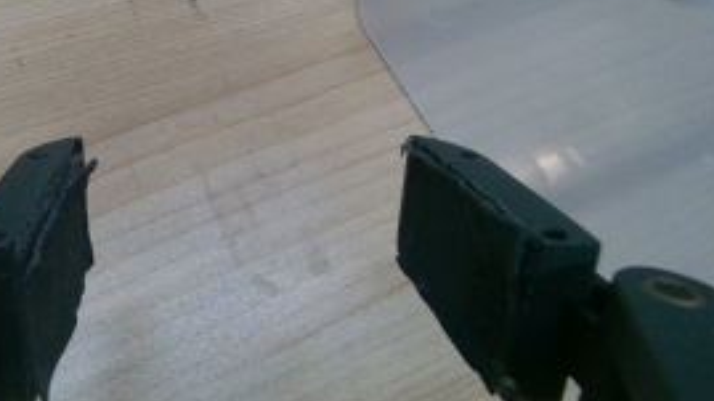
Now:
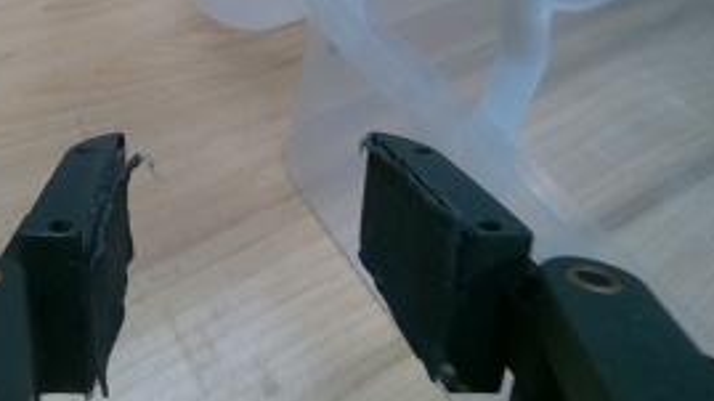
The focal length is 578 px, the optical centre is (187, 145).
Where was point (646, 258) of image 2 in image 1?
out of view
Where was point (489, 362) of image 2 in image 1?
on the gripper
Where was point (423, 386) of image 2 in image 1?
hidden
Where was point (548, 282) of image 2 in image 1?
on the gripper
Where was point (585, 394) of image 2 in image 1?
on the gripper
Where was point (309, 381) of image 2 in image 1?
[367, 261]
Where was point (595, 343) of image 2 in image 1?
on the gripper
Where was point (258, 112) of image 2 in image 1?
out of view
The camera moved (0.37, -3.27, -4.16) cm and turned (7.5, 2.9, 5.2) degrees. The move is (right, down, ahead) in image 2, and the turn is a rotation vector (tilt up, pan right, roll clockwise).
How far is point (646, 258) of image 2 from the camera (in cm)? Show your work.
Match in image 1: out of view, so can't triangulate
Depth by eye ≈ 22.5 cm
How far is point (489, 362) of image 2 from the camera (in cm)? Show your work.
Match in image 1: it moves with the camera, so can't triangulate
Depth by eye ≈ 7.6 cm
